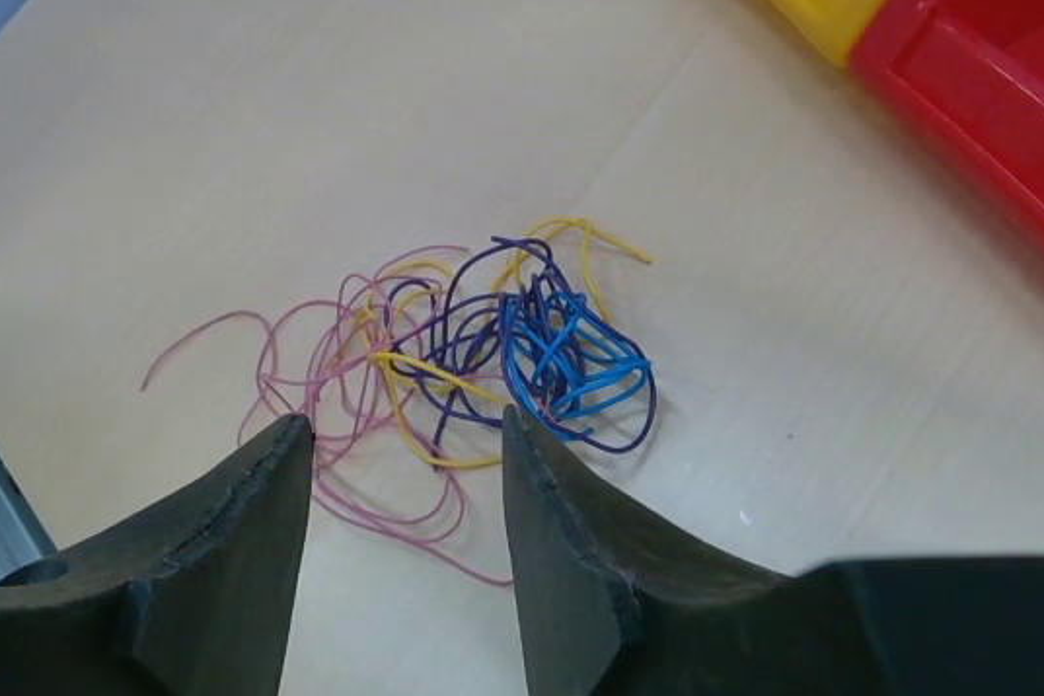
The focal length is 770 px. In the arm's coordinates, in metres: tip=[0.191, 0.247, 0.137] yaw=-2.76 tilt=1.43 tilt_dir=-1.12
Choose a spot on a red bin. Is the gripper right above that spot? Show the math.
Red bin: pixel (955, 51)
Spot straight below the gripper: (572, 567)
Gap right in the picture: about 0.136 m
Gap up in the picture: about 0.114 m
Picture right, in the arm's axes = (cos(yaw), sin(yaw)) = (cos(-2.76), sin(-2.76)) = (-0.928, -0.372)
Picture up, in the arm's axes = (-sin(yaw), cos(yaw)) = (0.372, -0.928)
Move = gap right * picture right + gap up * picture up = 0.136 * (-0.928, -0.372) + 0.114 * (0.372, -0.928) = (-0.084, -0.156) m
New position = tip + move = (0.191, 0.247) + (-0.084, -0.156) = (0.107, 0.091) m
Distance to move = sqrt((-0.084)^2 + (-0.156)^2) = 0.177 m
Lined up (within 0.02 m)? 0.177 >= 0.02, so no
